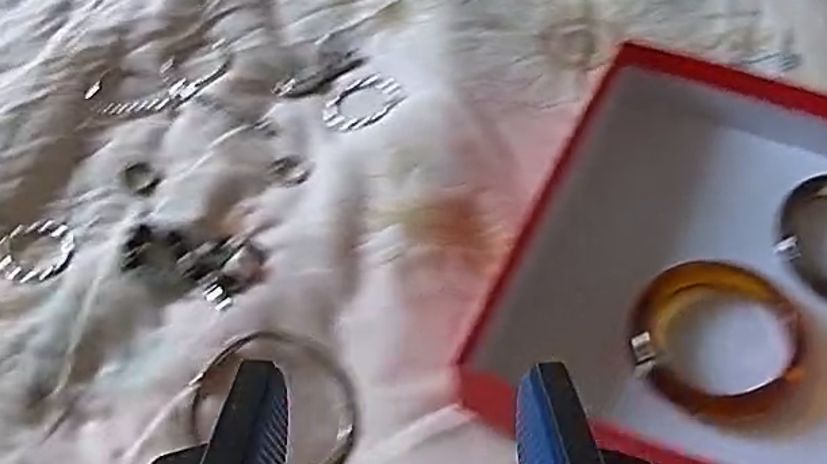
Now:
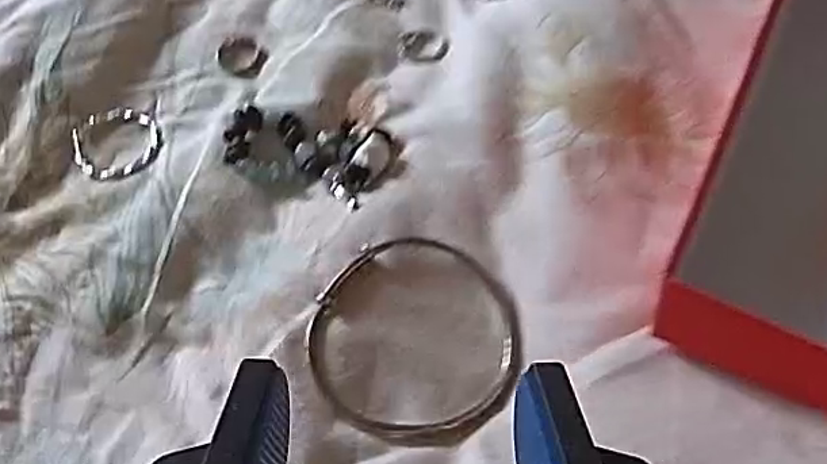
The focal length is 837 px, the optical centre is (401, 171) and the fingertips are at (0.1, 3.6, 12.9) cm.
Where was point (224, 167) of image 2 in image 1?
[122, 273]
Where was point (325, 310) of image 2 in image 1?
[200, 390]
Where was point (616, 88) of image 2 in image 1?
[443, 207]
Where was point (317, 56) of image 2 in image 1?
[201, 179]
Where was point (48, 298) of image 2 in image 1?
out of view
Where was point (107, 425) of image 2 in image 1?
out of view
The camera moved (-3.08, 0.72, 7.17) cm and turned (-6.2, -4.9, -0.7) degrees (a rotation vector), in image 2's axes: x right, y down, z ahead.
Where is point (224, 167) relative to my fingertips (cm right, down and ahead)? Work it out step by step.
In image 1: (122, 273)
Lens distortion: too large to triangulate
Depth ≈ 33.5 cm
Right of the camera = (x − centre x) × depth / focal length = (224 − 401) × 33.5 / 837 = -7.1 cm
Down from the camera = (y − centre y) × depth / focal length = (167 − 171) × 33.5 / 837 = -0.2 cm
Offset = (right, down, depth) − fingertips = (-7.1, -0.2, 33.5) − (0.1, 3.6, 12.9) = (-7.2, -3.8, 20.6) cm
Between the fingers? no
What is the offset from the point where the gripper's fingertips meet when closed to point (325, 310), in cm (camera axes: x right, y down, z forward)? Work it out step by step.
In image 1: (200, 390)
Lens distortion: too large to triangulate
Depth ≈ 28.2 cm
Right of the camera = (x − centre x) × depth / focal length = (325 − 401) × 28.2 / 837 = -2.6 cm
Down from the camera = (y − centre y) × depth / focal length = (310 − 171) × 28.2 / 837 = 4.7 cm
Offset = (right, down, depth) − fingertips = (-2.6, 4.7, 28.2) − (0.1, 3.6, 12.9) = (-2.7, 1.1, 15.3) cm
Between the fingers? no
